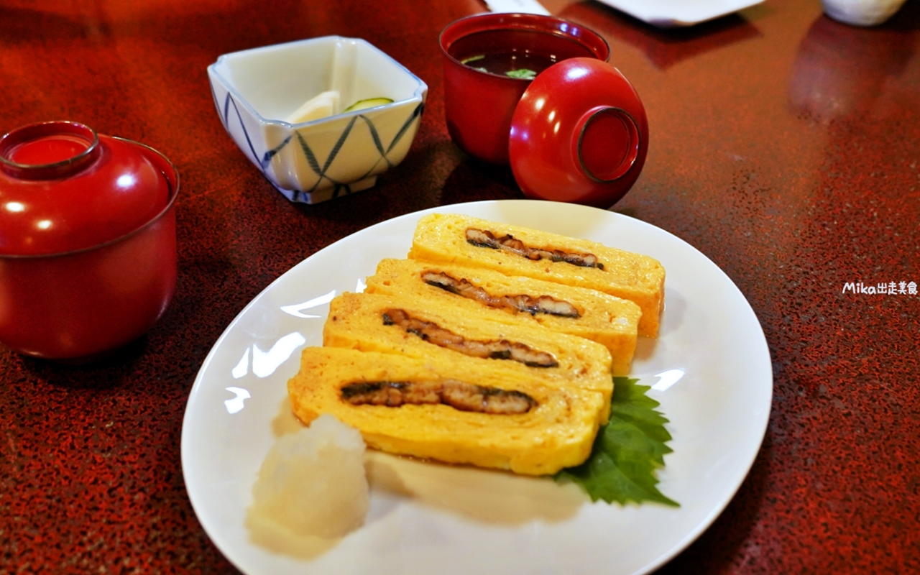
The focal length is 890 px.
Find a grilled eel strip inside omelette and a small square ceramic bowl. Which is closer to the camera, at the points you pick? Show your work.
Grilled eel strip inside omelette: pixel (439, 394), depth ≈ 33.5 cm
Small square ceramic bowl: pixel (328, 137), depth ≈ 40.8 cm
Comparison: 33.5 < 40.8
Answer: grilled eel strip inside omelette
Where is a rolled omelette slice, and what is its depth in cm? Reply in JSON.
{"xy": [443, 421], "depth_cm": 32.3}
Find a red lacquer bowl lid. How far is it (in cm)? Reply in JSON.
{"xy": [578, 134], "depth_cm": 40.1}
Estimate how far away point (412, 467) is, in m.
0.319
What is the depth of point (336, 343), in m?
0.355
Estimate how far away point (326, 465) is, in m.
0.297
